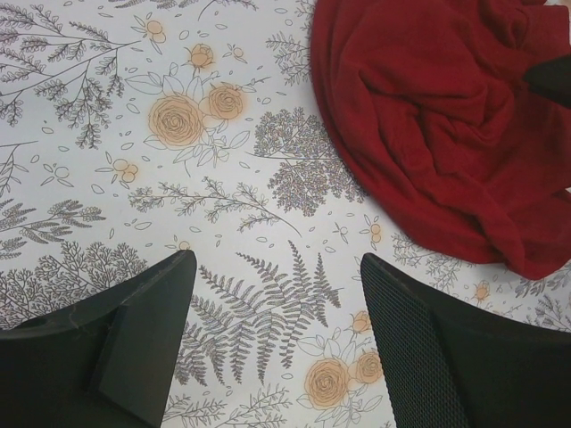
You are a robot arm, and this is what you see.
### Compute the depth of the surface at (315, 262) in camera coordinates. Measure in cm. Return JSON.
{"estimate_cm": 28.5}

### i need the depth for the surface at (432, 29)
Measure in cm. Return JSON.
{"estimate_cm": 27.6}

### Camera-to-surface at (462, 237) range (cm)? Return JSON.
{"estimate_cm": 31.1}

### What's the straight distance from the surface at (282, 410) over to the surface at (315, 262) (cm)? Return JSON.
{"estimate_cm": 11.7}

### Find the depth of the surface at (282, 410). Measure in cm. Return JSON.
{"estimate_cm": 26.8}

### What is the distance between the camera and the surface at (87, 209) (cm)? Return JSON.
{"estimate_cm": 23.4}

